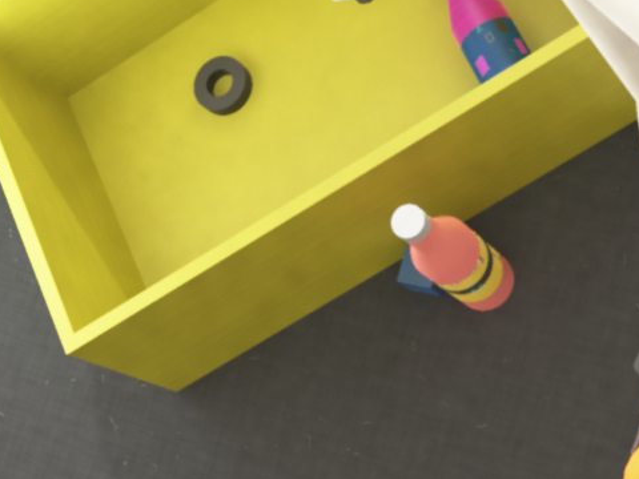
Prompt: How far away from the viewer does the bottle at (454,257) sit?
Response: roughly 1.37 meters

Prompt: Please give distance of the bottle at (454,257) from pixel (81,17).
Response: roughly 0.54 meters

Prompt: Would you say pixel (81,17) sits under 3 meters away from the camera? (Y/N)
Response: Y

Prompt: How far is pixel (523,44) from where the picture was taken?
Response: roughly 1.52 meters

